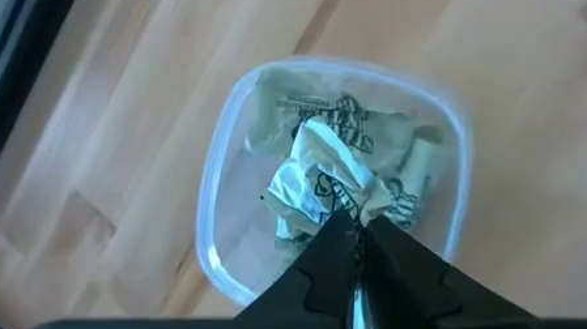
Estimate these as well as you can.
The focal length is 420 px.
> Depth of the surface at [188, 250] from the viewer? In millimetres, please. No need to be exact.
217
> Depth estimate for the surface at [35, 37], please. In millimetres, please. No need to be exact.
243
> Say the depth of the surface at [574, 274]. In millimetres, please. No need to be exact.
154
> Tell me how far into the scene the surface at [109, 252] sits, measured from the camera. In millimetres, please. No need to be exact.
236
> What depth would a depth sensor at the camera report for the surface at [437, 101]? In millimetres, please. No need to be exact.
168
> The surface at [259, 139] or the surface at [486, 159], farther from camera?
surface at [486, 159]
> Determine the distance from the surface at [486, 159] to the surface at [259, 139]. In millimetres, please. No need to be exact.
94
